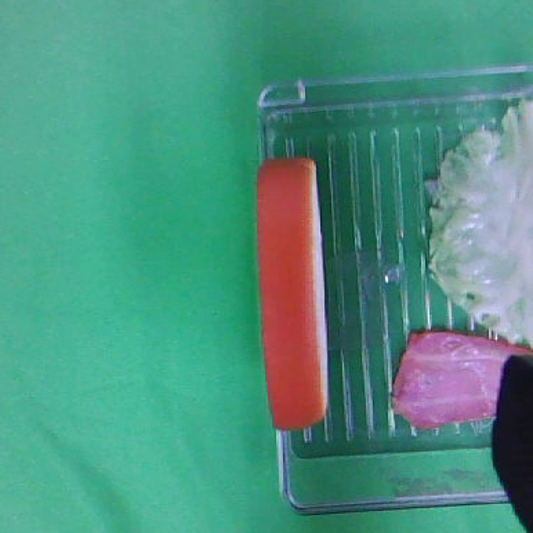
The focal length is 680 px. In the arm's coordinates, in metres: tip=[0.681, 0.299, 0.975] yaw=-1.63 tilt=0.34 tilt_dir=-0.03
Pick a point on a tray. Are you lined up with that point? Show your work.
Tray: pixel (376, 134)
Spot straight below the gripper: (216, 277)
Gap right in the picture ≈ 0.083 m
Gap up in the picture ≈ 0.076 m
Picture right, in the arm's axes = (cos(yaw), sin(yaw)) = (cos(-1.63), sin(-1.63)) = (-0.059, -0.998)
Picture up, in the arm's axes = (-sin(yaw), cos(yaw)) = (0.998, -0.059)
Move = gap right × picture right + gap up × picture up = 0.083 × (-0.059, -0.998) + 0.076 × (0.998, -0.059) = (0.071, -0.087) m
Goal = tip + move = (0.681, 0.299) + (0.071, -0.087) = (0.752, 0.212) m
Length of the move = √(0.071² + (-0.087)²) = 0.112 m
Lined up (within 0.02 m)? 0.112 ≥ 0.02, so no
